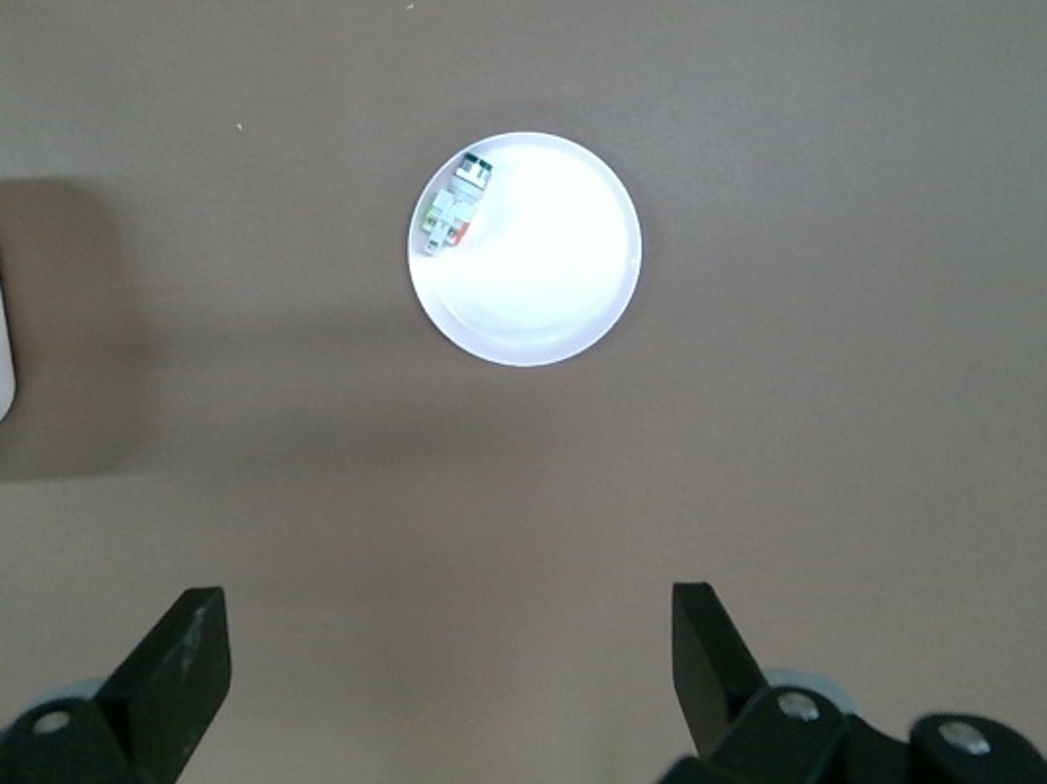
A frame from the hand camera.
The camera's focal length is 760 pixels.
check: width of the pink plate < 10 centimeters?
=> no
Find the depth of the pink plate. (Unit: cm)
=> 62 centimeters
